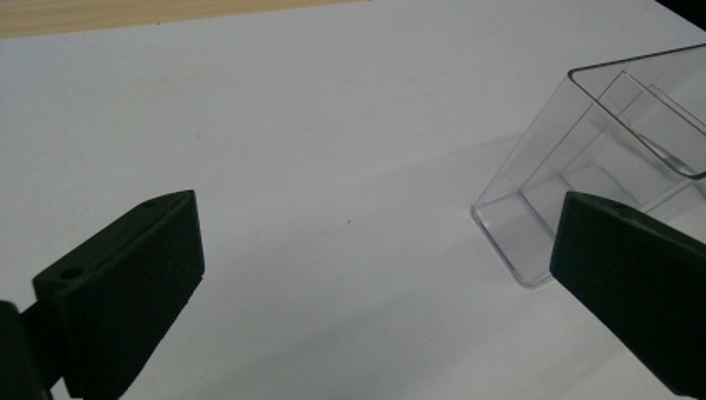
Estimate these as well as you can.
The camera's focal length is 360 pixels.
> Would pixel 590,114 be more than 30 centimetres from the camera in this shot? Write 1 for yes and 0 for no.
0
